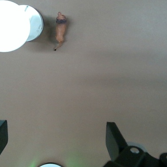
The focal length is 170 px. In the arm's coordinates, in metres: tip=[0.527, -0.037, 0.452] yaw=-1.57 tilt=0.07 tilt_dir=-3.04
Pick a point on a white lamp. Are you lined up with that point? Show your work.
White lamp: at (2, 26)
Where the gripper would land: (63, 65)
Error right in the picture ~ -0.128 m
Error up in the picture ~ 0.124 m
Picture right, in the arm's axes = (cos(yaw), sin(yaw)) = (cos(-1.57), sin(-1.57)) = (0.001, -1.000)
Picture up, in the arm's axes = (-sin(yaw), cos(yaw)) = (1.000, 0.001)
Move = error right * picture right + error up * picture up = -0.128 * (0.001, -1.000) + 0.124 * (1.000, 0.001) = (0.124, 0.128) m
Goal = tip + move = (0.527, -0.037) + (0.124, 0.128) = (0.651, 0.091) m
Distance to move = sqrt(0.124**2 + 0.128**2) = 0.178 m
Lined up (within 0.02 m)? 0.178 >= 0.02, so no
